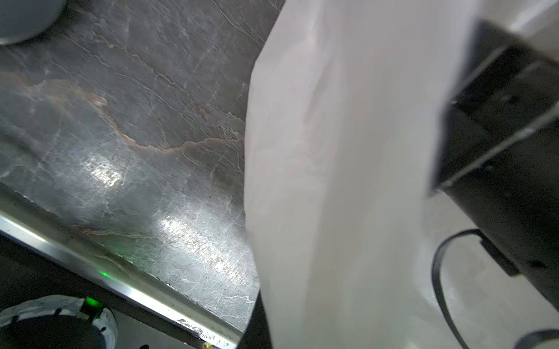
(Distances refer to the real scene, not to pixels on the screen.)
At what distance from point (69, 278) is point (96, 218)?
0.116 ft

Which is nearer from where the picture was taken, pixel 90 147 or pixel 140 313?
pixel 90 147

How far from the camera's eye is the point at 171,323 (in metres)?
0.155

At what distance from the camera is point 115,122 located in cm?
12.5

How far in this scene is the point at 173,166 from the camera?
143mm

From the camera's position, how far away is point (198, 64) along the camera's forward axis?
13.9 centimetres

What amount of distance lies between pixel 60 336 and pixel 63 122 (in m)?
0.113

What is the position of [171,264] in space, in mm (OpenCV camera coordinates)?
(-84, 71, 153)

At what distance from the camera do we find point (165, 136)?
13.8 cm

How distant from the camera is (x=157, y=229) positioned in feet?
0.476

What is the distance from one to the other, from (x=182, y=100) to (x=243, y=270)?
144mm

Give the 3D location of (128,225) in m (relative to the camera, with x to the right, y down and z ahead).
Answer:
(-0.105, 0.038, 0.137)

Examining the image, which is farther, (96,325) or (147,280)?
(147,280)

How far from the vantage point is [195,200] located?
0.153m

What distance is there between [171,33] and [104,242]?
5.47 inches

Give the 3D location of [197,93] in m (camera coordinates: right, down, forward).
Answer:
(-0.059, -0.051, 0.142)

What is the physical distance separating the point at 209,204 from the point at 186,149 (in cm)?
4.5

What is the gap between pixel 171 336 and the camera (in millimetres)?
153

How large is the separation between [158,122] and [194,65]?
45 millimetres

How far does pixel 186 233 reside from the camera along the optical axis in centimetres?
15.4
